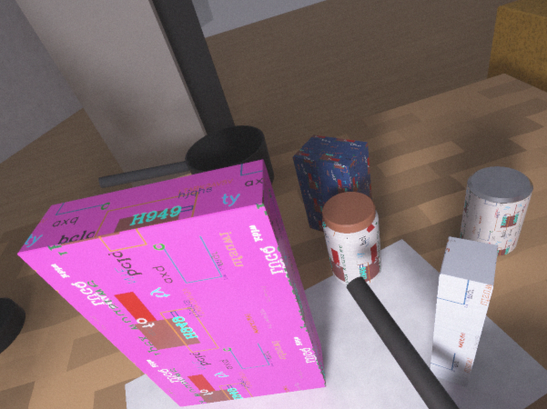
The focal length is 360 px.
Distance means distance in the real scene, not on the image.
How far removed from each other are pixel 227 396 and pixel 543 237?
487mm

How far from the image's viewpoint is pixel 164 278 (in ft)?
0.937

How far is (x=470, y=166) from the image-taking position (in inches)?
25.74

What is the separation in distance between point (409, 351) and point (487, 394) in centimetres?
13.6

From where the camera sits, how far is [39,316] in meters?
0.630

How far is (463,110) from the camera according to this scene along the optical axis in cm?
79.8

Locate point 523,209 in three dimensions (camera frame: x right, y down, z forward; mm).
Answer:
(317, 6, 445)

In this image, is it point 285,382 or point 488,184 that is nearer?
point 285,382

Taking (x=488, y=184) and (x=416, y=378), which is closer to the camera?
(x=416, y=378)

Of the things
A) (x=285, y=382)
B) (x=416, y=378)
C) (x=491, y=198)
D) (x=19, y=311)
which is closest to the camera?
(x=416, y=378)

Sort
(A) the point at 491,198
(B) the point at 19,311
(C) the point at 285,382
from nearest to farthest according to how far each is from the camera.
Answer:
(C) the point at 285,382, (A) the point at 491,198, (B) the point at 19,311

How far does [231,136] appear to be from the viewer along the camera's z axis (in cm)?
81.2

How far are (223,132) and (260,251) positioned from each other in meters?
0.580

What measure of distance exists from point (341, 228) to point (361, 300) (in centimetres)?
10.5

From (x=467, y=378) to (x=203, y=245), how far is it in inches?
12.65

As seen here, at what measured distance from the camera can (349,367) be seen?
43.5 centimetres

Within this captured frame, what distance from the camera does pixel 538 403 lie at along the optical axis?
36.1 centimetres

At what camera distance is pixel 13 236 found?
85.0 centimetres

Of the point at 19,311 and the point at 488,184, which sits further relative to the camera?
the point at 19,311

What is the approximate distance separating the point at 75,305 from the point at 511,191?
496mm

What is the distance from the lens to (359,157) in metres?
0.509

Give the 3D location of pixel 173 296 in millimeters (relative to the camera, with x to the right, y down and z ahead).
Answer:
(-84, 78, 301)

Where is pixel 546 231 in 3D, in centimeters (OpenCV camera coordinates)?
(39.8, 3.9, 51.2)
